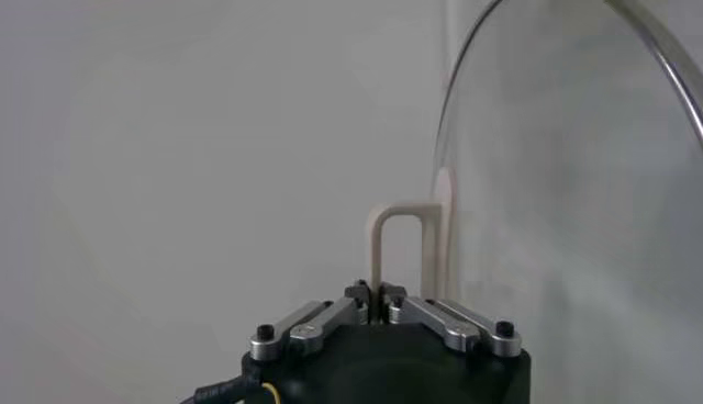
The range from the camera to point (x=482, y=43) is 0.337 m.
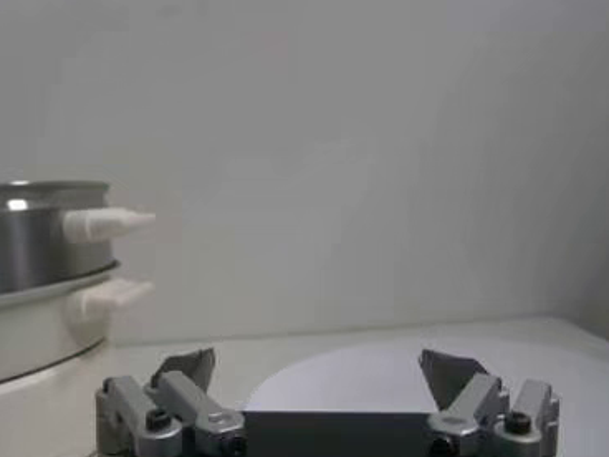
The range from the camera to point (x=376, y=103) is 0.762 m.
